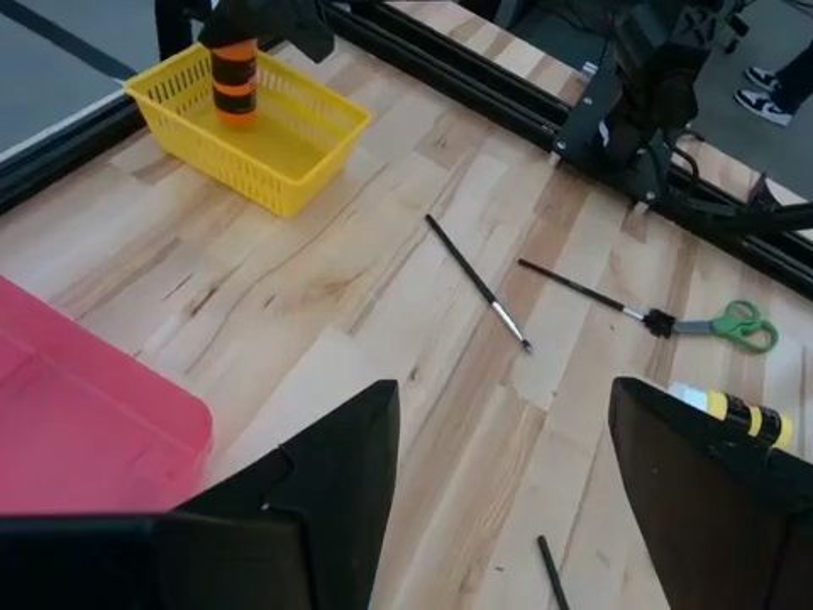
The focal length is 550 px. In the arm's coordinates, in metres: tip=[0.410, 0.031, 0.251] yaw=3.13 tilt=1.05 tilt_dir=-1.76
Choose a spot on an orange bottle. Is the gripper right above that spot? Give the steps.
Orange bottle: at (232, 77)
Going straight down, the gripper lands: below the picture
Error right in the picture ≈ -0.149 m
Error up in the picture ≈ 0.351 m
Picture right, in the arm's axes = (cos(yaw), sin(yaw)) = (cos(3.13), sin(3.13)) = (-1.000, 0.012)
Picture up, in the arm's axes = (-sin(yaw), cos(yaw)) = (-0.012, -1.000)
Move = error right * picture right + error up * picture up = -0.149 * (-1.000, 0.012) + 0.351 * (-0.012, -1.000) = (0.145, -0.353) m
Target = tip + move = (0.410, 0.031) + (0.145, -0.353) = (0.555, -0.322) m
Distance to move = sqrt(0.145^2 + (-0.353)^2) = 0.382 m
Lined up (within 0.02 m)? 0.382 >= 0.02, so no
